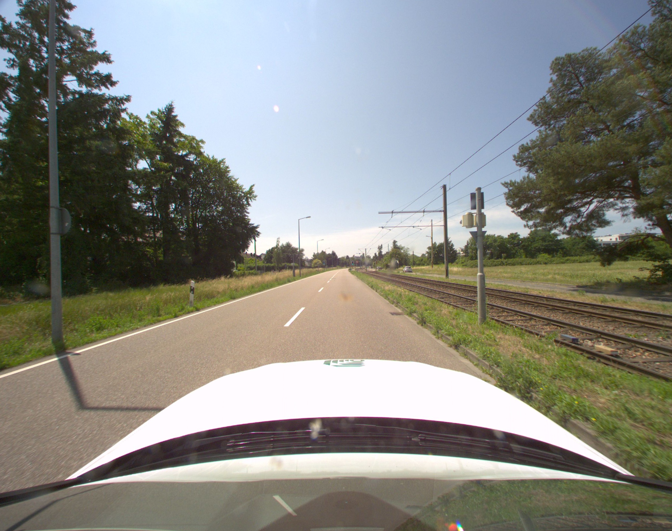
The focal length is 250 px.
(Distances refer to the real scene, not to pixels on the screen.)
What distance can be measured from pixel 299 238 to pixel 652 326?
32705 millimetres

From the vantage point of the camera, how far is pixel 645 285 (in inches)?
606

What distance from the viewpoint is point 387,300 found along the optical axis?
1130 centimetres

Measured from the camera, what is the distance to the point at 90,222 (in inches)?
759

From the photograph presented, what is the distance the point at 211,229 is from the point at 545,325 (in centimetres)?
3316

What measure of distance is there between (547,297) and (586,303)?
2018 mm

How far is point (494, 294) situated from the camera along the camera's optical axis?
45.1 feet

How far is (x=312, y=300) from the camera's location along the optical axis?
457 inches

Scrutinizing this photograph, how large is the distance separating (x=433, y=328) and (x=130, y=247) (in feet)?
84.7

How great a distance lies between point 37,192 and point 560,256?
94710 mm

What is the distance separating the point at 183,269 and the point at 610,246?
125 ft

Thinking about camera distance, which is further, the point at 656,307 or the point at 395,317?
the point at 656,307

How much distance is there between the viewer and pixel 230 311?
30.2 feet

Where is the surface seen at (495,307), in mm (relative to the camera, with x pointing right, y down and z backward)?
(6401, 1761, -10422)

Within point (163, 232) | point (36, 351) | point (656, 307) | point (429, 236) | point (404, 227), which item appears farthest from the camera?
point (429, 236)

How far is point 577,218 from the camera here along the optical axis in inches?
642

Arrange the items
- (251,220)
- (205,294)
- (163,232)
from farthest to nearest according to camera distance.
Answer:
1. (251,220)
2. (163,232)
3. (205,294)

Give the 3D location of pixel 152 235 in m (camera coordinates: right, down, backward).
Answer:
(-20.41, -3.10, -27.30)

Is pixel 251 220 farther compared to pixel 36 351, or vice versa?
pixel 251 220

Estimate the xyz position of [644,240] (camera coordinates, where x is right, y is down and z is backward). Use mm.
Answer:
(20629, -1589, -17080)

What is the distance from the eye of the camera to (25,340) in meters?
5.49

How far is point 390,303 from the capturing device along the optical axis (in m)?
10.3

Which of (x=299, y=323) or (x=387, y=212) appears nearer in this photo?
(x=299, y=323)
